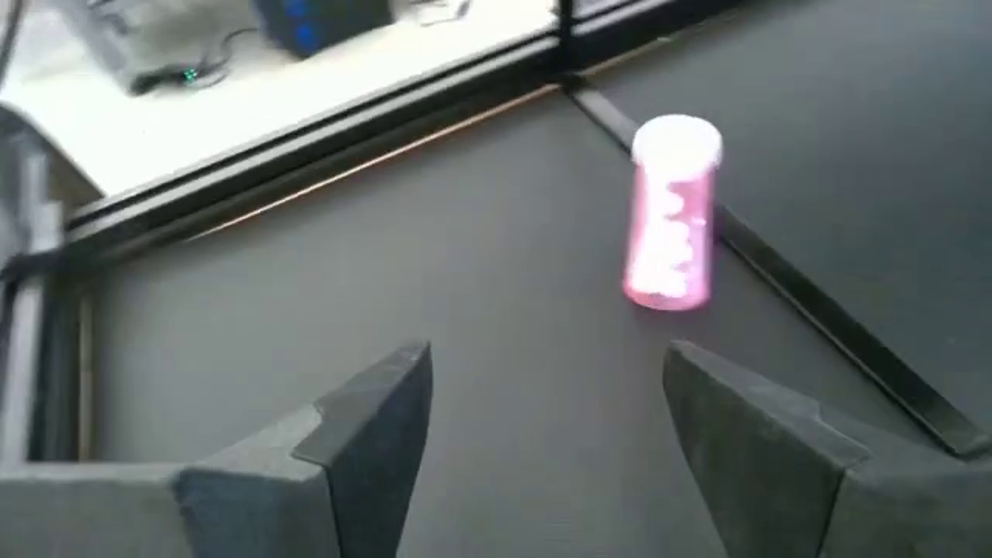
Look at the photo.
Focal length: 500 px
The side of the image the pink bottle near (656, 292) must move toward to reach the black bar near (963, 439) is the right.
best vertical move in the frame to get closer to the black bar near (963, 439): down
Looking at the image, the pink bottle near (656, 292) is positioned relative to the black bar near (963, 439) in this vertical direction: up.
